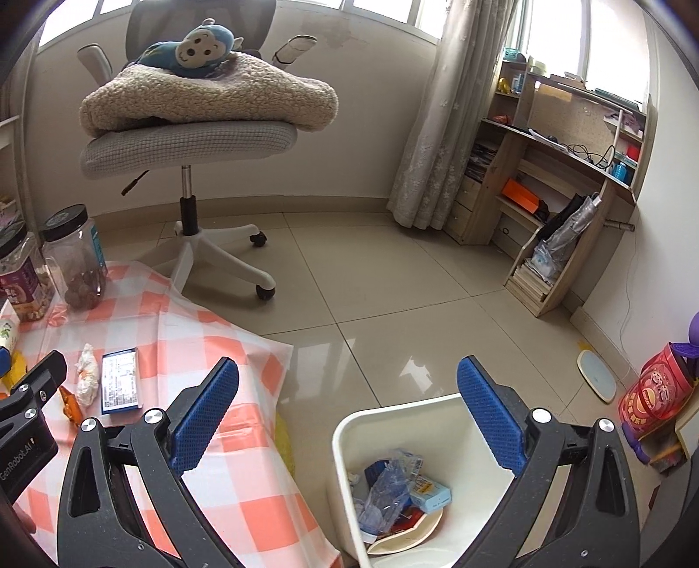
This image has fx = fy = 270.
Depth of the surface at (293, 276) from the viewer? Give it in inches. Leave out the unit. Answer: 35.5
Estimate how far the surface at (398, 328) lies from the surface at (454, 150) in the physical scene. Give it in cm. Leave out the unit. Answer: 90.2
